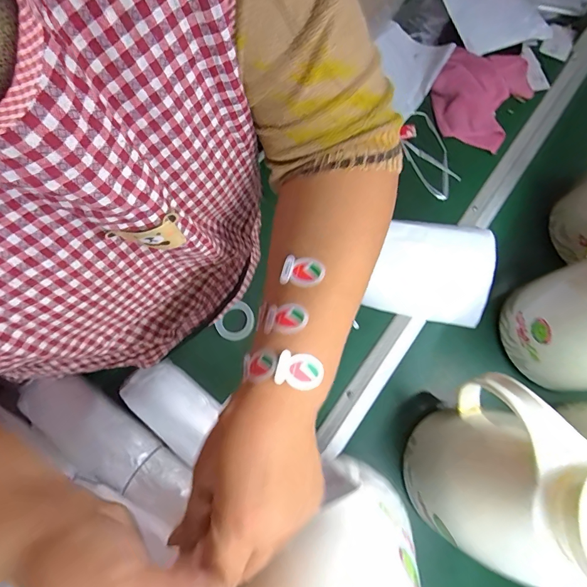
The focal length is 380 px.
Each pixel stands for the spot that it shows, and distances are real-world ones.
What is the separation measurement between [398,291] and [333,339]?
33.6cm

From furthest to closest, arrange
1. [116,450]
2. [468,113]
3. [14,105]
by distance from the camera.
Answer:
[468,113] > [116,450] > [14,105]

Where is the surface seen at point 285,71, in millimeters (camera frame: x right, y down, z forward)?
(-5, -134, 227)

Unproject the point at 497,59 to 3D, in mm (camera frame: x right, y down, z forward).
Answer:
(346, -397, 639)

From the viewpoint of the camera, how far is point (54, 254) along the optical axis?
225mm

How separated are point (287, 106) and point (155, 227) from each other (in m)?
0.117

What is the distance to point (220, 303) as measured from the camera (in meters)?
0.443

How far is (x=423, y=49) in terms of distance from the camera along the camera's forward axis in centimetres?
69.4

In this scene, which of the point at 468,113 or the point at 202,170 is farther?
the point at 468,113

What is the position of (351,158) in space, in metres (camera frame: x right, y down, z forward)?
(0.040, -0.094, 0.262)

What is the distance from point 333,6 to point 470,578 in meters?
0.647

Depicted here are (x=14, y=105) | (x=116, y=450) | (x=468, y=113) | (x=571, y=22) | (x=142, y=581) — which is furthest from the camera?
(x=571, y=22)

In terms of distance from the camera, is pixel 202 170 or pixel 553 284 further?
pixel 553 284

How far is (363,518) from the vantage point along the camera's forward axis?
0.958ft

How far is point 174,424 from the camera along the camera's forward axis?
48.0cm

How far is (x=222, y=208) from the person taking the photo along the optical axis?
1.054 feet

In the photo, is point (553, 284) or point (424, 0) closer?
point (553, 284)

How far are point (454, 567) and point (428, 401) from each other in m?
0.219

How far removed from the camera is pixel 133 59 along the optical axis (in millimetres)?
187

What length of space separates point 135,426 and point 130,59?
43.9cm

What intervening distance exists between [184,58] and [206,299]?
24.7 centimetres

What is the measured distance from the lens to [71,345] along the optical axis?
0.282 meters

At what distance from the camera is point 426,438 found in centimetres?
47.1
